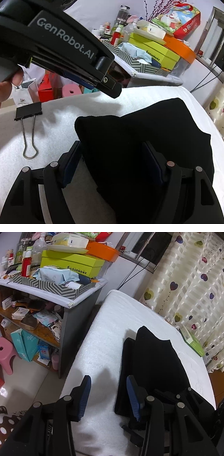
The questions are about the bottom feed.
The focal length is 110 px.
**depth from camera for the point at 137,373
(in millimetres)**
161 mm

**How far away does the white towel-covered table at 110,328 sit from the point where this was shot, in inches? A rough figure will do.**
9 in

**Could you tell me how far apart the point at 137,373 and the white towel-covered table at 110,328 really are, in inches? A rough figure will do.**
5 in

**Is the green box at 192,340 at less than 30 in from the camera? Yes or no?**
Yes

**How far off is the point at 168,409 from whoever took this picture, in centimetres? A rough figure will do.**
6 cm

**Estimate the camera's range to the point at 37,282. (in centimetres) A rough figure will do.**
23 cm

